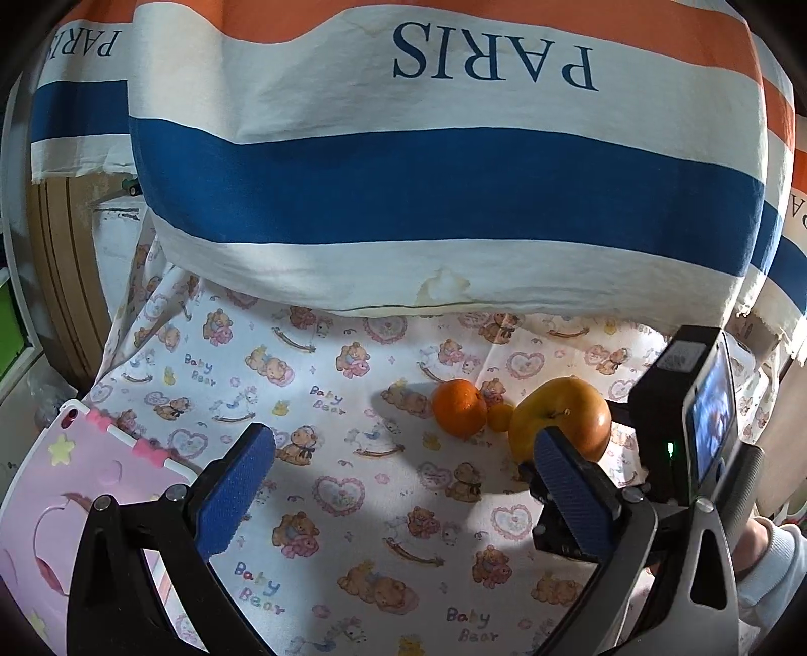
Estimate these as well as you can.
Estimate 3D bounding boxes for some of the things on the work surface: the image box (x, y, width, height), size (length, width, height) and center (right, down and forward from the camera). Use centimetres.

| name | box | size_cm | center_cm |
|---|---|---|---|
| orange fruit | [431, 379, 56, 61] | [4.4, 3.6, 4.3] | [4.6, 7.3, 25.3] |

